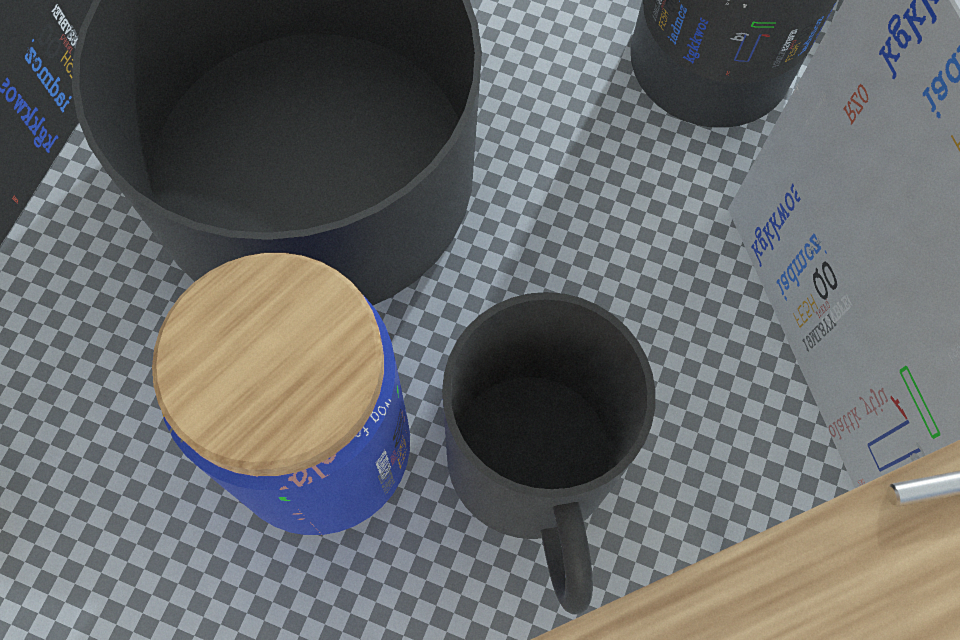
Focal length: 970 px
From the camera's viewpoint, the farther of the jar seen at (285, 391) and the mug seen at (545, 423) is the mug.
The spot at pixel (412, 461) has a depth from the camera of 44 cm.
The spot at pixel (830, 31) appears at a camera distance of 35 cm.
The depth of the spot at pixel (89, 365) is 46 cm.
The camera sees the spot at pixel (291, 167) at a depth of 49 cm.
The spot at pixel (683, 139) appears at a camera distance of 50 cm.
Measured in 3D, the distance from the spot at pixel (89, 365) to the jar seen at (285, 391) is 18 cm.
